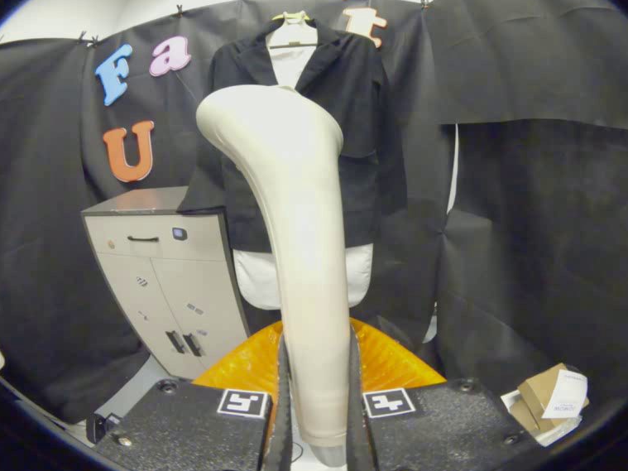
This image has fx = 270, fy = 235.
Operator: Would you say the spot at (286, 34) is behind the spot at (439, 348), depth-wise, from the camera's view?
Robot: no
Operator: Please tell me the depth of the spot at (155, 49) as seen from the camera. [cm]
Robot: roughly 73.5 cm
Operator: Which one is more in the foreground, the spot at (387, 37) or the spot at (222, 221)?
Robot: the spot at (222, 221)
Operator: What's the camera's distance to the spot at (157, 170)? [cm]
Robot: roughly 101.1 cm
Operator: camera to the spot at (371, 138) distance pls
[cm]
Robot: roughly 55.0 cm
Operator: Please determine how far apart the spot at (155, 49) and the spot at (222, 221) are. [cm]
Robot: roughly 104.8 cm
